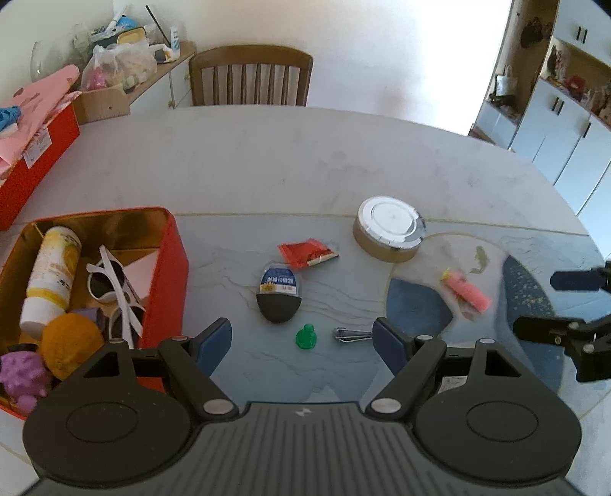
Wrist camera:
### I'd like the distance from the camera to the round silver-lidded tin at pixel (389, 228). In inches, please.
About 10.9 in

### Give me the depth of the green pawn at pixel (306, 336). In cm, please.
About 21.6 cm

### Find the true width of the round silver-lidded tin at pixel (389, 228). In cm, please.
About 7.1 cm

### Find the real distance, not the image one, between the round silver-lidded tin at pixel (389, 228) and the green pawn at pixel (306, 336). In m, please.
About 0.138 m

